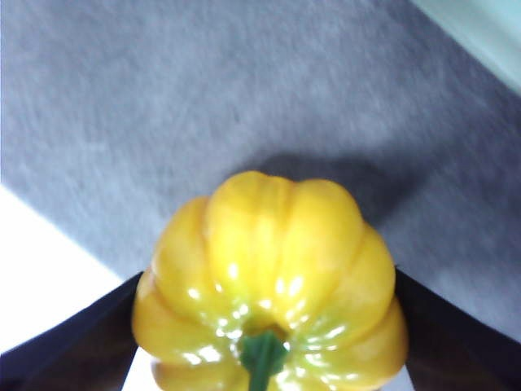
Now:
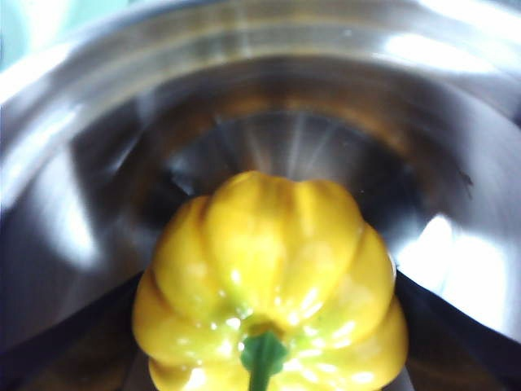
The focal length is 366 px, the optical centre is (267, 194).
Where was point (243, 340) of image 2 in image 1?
moved
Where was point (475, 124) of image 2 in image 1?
out of view
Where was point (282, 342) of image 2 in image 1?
moved
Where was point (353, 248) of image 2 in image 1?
moved
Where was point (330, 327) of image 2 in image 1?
moved
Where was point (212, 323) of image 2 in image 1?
moved
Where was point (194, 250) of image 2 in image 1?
moved
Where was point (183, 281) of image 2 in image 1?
moved
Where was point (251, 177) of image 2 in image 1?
moved
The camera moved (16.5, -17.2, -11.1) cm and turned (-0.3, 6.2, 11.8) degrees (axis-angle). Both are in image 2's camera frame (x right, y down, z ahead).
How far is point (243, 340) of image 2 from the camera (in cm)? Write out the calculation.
In image 1: it moved, so can't triangulate
Depth ≈ 8.1 cm
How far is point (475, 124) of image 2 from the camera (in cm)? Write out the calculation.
In image 1: out of view, so can't triangulate
Depth ≈ 11.6 cm
